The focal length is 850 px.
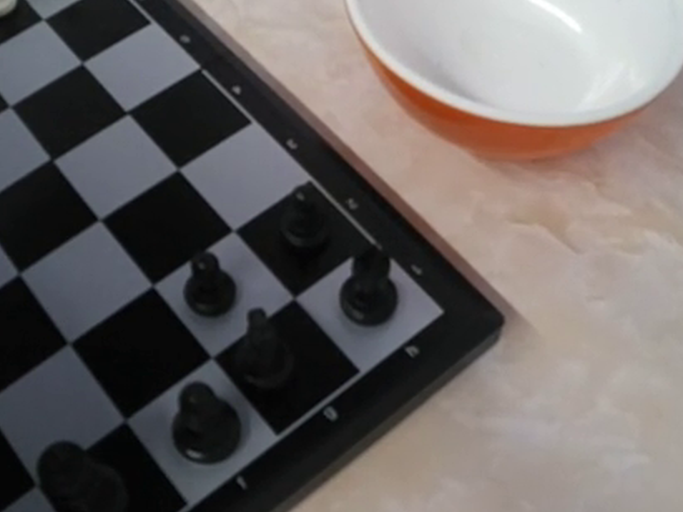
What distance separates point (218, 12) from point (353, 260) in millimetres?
153

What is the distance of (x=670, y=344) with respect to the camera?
0.27 metres

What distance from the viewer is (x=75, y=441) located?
235 mm

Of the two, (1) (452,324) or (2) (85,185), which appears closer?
(1) (452,324)

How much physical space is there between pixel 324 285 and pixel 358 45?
11.8 cm

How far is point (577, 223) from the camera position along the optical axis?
295 mm

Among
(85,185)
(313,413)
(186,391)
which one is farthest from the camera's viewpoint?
(85,185)

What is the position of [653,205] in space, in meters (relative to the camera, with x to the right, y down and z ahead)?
(0.114, -0.019, 0.299)

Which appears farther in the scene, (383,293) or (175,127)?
(175,127)

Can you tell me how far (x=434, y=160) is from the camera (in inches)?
12.08

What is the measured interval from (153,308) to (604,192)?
0.539 feet

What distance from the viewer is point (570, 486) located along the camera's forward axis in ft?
0.81

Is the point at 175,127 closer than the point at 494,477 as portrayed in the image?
No

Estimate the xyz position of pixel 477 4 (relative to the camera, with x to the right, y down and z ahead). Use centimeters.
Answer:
(5.3, -9.8, 32.3)

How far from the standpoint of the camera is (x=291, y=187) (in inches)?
11.03

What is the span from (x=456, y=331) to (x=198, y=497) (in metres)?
0.09

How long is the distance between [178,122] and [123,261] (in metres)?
0.06

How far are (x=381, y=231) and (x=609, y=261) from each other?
0.08 m

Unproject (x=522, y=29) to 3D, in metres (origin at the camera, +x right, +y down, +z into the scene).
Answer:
(0.070, -0.088, 0.321)

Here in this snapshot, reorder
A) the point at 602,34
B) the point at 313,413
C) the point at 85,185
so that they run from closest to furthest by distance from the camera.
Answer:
1. the point at 313,413
2. the point at 85,185
3. the point at 602,34

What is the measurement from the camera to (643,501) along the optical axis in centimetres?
24.7

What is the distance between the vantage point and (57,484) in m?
0.19

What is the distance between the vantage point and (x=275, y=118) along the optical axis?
295mm
